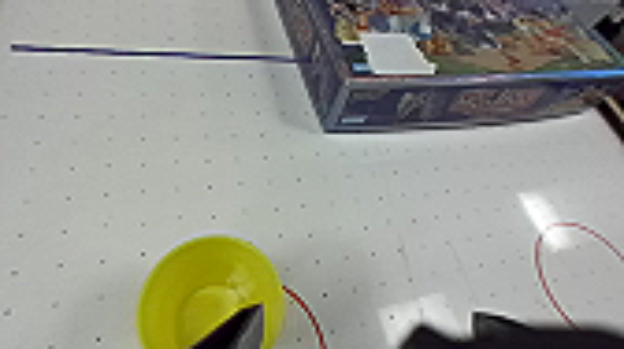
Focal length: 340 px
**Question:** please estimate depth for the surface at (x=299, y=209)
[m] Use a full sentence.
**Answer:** Measured from the camera, the surface at (x=299, y=209) is 0.291m away.

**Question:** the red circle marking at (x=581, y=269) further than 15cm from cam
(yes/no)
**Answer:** Yes.

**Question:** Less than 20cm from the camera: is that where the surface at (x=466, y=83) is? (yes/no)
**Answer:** No.

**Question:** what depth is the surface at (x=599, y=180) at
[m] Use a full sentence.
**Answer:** The distance from the camera to the surface at (x=599, y=180) is 0.401m.

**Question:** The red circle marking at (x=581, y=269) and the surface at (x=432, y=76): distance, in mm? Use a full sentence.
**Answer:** The actual distance between the red circle marking at (x=581, y=269) and the surface at (x=432, y=76) is close to 239mm.

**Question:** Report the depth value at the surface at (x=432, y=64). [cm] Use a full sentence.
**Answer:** Looking through the camera, the surface at (x=432, y=64) is about 32.4cm away.

